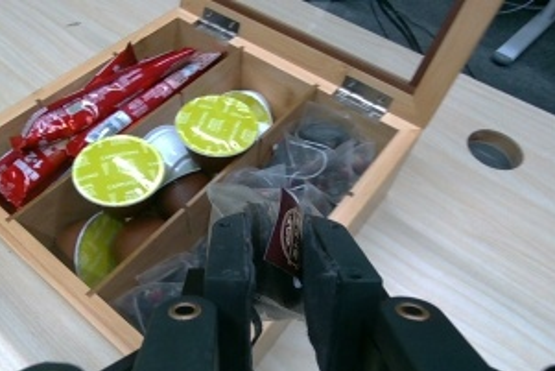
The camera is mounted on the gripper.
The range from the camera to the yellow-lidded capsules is 23.5 centimetres.
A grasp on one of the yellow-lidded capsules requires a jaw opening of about 5.4 centimetres.
